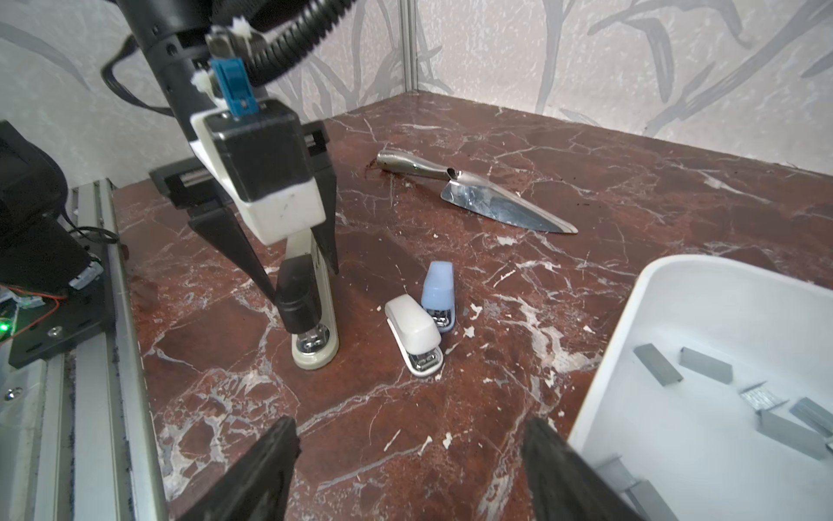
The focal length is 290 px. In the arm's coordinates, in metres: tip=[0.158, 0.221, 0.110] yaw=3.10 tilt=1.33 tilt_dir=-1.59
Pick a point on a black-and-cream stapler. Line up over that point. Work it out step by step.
Black-and-cream stapler: at (300, 298)
Going straight down, the gripper lands at: (420, 513)
Error right in the image ≈ -0.076 m
Error up in the image ≈ 0.103 m
Image right, in the arm's axes = (cos(yaw), sin(yaw)) = (cos(3.10), sin(3.10)) = (-0.999, 0.042)
Image up, in the arm's axes = (-sin(yaw), cos(yaw)) = (-0.042, -0.999)
Move = error right * image right + error up * image up = -0.076 * (-0.999, 0.042) + 0.103 * (-0.042, -0.999) = (0.072, -0.106) m
Goal = tip + move = (0.158, 0.221) + (0.072, -0.106) = (0.230, 0.115) m
Distance to move = sqrt(0.072^2 + (-0.106)^2) = 0.128 m
Lined up already (within 0.02 m)? 0.128 >= 0.02, so no
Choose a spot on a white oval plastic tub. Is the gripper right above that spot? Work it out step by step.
White oval plastic tub: at (721, 315)
Going straight down, the gripper lands at: (420, 513)
Error right in the image ≈ 0.212 m
Error up in the image ≈ 0.090 m
Image right, in the arm's axes = (cos(yaw), sin(yaw)) = (cos(3.10), sin(3.10)) = (-0.999, 0.042)
Image up, in the arm's axes = (-sin(yaw), cos(yaw)) = (-0.042, -0.999)
Move = error right * image right + error up * image up = 0.212 * (-0.999, 0.042) + 0.090 * (-0.042, -0.999) = (-0.216, -0.081) m
Goal = tip + move = (0.158, 0.221) + (-0.216, -0.081) = (-0.058, 0.140) m
Distance to move = sqrt((-0.216)^2 + (-0.081)^2) = 0.231 m
Lined up (within 0.02 m)? 0.231 >= 0.02, so no
